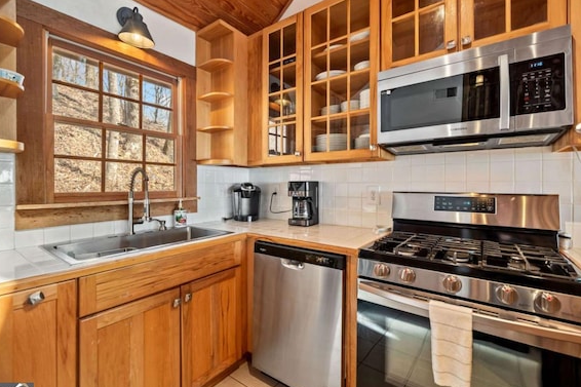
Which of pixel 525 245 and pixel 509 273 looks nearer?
pixel 509 273

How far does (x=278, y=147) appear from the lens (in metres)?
1.96

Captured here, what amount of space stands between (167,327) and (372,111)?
1.60m

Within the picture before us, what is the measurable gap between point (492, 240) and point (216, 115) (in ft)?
6.84

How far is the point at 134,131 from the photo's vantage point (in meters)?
1.81

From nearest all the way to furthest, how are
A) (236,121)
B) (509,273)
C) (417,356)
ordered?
(509,273) < (417,356) < (236,121)

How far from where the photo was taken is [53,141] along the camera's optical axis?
1.47m

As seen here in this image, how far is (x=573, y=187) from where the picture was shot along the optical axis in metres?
1.27

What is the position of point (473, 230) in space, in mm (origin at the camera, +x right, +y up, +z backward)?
(1037, -206, -1459)

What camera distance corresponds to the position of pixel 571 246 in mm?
1277

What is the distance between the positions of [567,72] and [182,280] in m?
1.95

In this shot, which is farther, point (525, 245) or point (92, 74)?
point (92, 74)

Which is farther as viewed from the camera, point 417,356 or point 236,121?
point 236,121

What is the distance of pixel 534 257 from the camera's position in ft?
3.64

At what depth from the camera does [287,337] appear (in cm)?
151

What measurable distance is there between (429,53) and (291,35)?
3.38 feet

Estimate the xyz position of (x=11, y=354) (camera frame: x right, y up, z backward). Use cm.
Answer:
(-91, -53, -90)

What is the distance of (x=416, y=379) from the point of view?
1.11m

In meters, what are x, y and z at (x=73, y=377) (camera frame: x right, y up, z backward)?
(-0.83, -0.70, -1.05)

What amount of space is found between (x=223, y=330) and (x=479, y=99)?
185cm

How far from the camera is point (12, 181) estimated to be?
1.32 metres

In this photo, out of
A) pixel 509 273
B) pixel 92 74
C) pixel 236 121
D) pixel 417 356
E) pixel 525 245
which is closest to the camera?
pixel 509 273

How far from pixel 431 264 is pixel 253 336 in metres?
1.18
